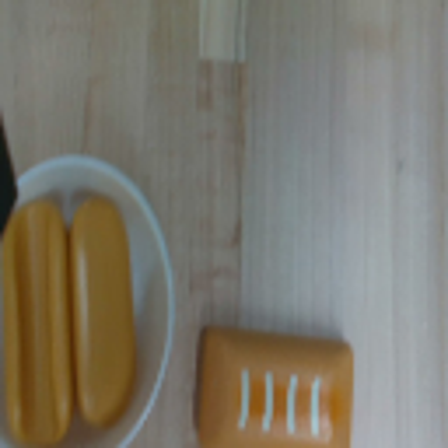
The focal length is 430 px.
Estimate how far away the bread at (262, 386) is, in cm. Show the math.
Real size ≈ 9.5 cm
Opposite edges: (197, 386), (351, 386)
Size in the image = 351 − 197 = 154 px
Depth = focal length × real size / size in the image = 430 × 9.5 / 154 = 26.5 cm
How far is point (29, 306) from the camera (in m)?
0.256
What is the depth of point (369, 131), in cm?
29.1
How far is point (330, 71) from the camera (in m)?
0.296
